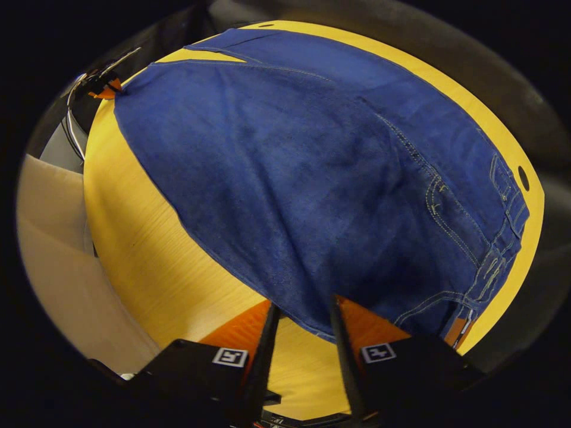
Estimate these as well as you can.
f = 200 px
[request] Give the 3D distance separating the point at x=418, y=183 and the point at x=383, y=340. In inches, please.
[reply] 5.2 in.
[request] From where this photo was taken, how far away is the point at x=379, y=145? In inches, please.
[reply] 5.3 in.
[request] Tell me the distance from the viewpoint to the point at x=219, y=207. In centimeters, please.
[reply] 13.8 cm.
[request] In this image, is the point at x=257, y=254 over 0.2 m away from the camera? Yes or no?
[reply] No.
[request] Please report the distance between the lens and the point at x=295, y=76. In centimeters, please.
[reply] 15.6 cm.
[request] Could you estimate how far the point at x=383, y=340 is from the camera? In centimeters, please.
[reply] 6.6 cm.
